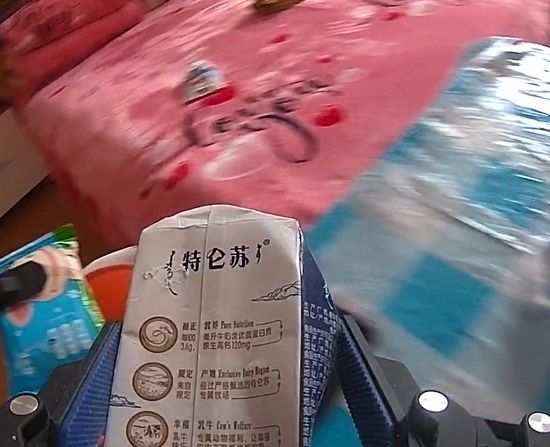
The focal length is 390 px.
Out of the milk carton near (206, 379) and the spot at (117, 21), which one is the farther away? spot at (117, 21)
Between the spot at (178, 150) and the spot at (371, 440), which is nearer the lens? spot at (371, 440)
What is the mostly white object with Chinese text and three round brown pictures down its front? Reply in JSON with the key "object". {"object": "milk carton"}
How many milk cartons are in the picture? There is one milk carton.
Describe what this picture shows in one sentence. A gripper holds a white and blue Chinese milk carton, with a red patterned cloth and a shiny blue and white checked surface blurred in the background and a blue and green packet at the left.
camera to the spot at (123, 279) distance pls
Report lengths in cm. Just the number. 43.6
